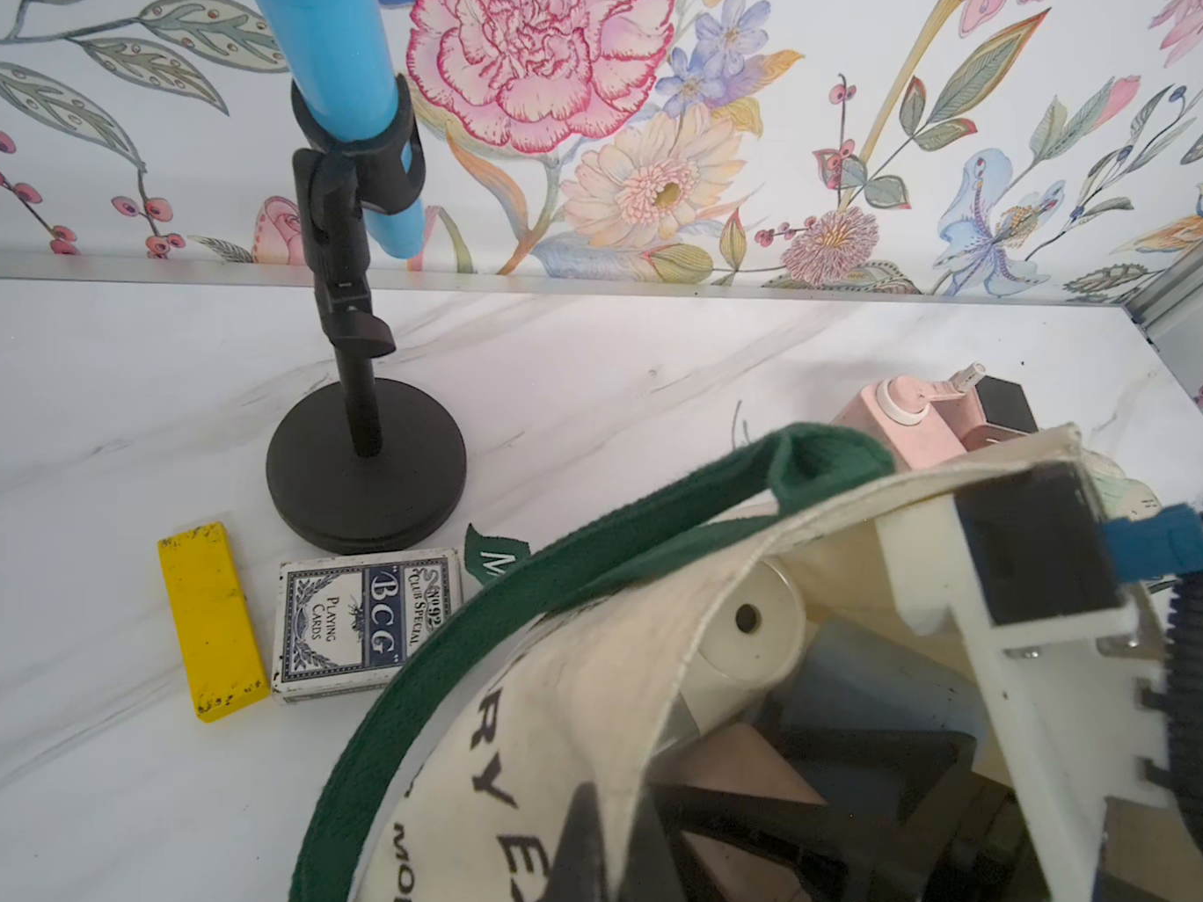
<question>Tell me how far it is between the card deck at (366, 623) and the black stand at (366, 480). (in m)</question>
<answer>0.079</answer>
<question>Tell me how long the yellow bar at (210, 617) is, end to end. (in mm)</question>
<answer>92</answer>
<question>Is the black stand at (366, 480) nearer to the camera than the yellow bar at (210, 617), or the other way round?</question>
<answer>yellow bar</answer>
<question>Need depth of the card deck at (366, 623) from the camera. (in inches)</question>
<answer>11.9</answer>
